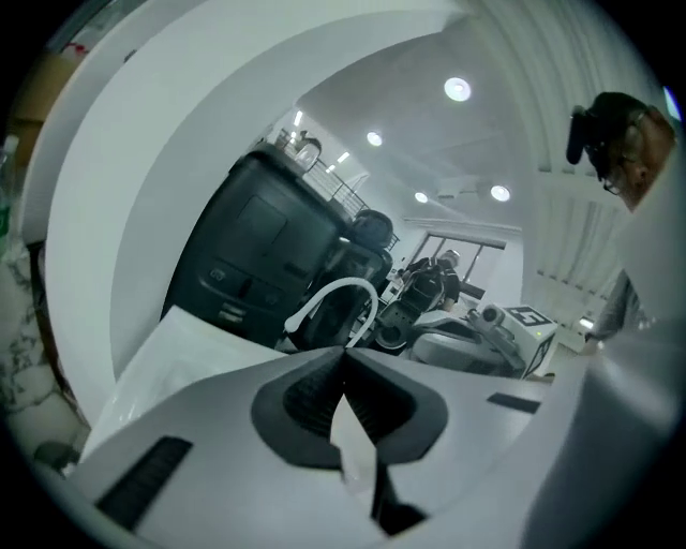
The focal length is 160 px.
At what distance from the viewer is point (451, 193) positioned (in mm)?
4243

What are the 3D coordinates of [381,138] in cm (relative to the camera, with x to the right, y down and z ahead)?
(117.8, -406.1, 409.9)

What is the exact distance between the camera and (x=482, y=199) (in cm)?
363.5

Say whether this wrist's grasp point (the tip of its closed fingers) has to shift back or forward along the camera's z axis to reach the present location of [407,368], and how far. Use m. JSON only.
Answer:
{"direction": "back", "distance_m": 0.035}

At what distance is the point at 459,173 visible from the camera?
355.5cm

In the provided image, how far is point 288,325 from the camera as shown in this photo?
1.052ft

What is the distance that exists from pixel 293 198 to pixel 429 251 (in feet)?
22.16

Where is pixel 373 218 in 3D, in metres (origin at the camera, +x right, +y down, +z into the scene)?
(0.172, -0.294, 0.872)

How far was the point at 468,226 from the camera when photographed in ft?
14.86

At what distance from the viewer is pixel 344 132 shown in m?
4.29

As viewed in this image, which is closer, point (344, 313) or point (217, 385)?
point (217, 385)

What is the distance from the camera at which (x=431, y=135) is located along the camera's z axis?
3.07 metres

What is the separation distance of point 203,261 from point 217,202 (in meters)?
0.21

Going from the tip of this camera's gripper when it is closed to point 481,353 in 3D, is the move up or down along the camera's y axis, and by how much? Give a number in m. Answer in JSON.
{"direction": "down", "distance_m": 0.031}

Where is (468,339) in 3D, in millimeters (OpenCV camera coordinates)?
(145, 79, 150)

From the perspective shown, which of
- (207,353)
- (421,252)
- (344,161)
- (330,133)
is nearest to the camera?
(207,353)

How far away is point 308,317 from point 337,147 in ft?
19.97

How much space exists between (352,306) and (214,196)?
2.562 ft

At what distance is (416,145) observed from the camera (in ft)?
11.96

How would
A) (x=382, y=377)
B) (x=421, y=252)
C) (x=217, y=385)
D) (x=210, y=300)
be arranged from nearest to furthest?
(x=217, y=385), (x=382, y=377), (x=210, y=300), (x=421, y=252)

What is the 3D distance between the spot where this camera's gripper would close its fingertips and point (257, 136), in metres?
0.45

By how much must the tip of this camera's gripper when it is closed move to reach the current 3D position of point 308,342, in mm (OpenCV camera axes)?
(-203, 354, 751)

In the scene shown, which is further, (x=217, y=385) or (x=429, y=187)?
(x=429, y=187)

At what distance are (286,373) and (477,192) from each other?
5768 mm

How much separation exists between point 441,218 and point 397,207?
6.128 ft

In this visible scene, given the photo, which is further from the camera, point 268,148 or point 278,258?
point 278,258

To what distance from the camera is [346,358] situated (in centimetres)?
10.5
